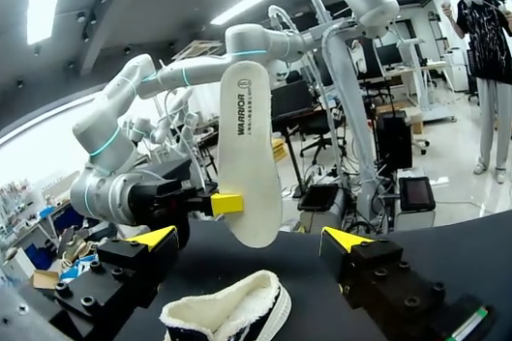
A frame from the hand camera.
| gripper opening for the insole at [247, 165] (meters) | 0.07 |
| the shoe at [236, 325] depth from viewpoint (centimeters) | 14 |
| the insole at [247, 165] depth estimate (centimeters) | 26 |
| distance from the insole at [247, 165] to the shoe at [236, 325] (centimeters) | 19 |
